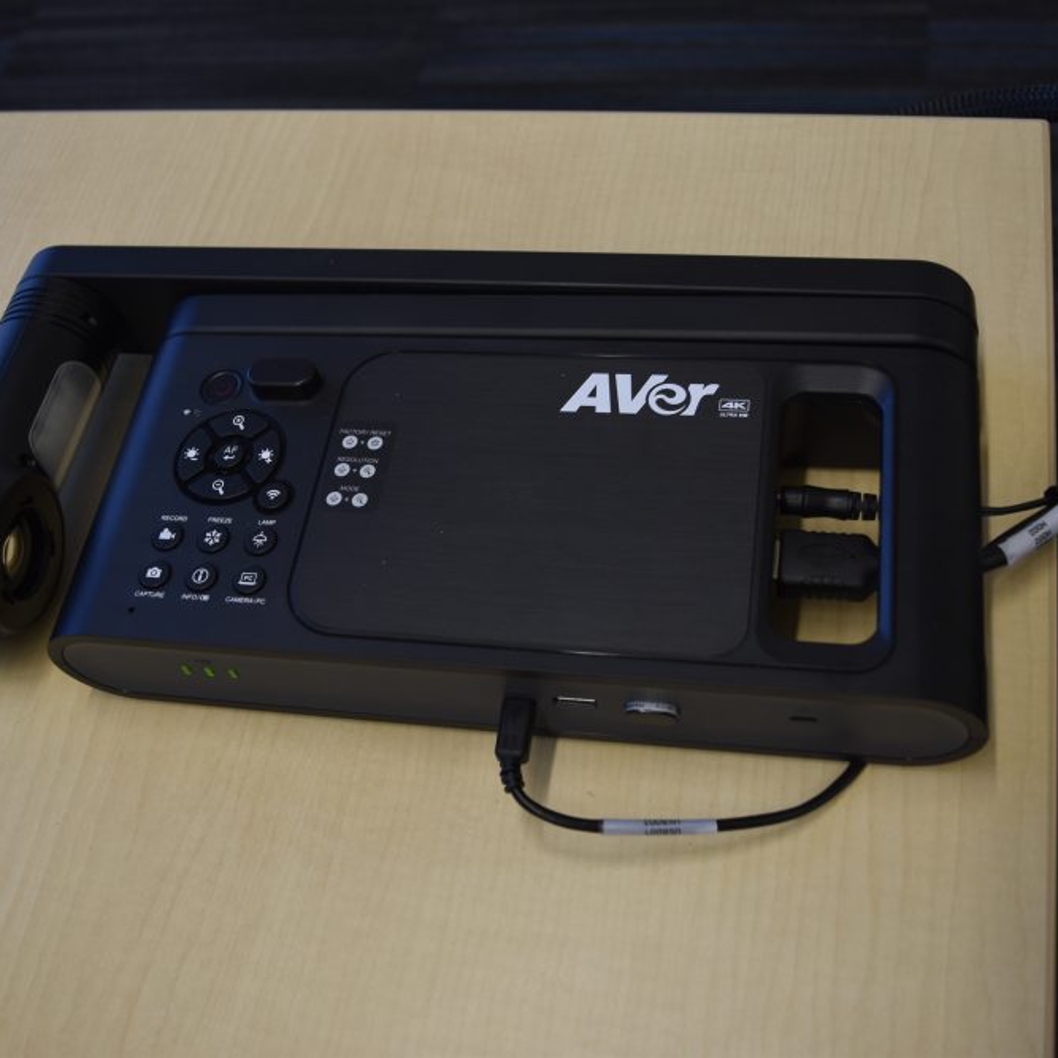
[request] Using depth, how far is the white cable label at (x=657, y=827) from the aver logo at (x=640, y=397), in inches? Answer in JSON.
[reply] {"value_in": 5.1}
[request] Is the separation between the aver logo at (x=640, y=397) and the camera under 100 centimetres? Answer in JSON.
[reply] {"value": true}
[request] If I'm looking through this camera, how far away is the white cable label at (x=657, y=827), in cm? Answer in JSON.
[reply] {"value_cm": 58.5}
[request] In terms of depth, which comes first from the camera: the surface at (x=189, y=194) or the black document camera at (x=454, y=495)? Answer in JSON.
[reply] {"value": "black document camera at (x=454, y=495)"}
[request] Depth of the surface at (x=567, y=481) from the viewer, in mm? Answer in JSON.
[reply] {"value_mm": 604}
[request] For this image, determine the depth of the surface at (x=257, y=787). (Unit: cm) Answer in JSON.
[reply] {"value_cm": 61.7}
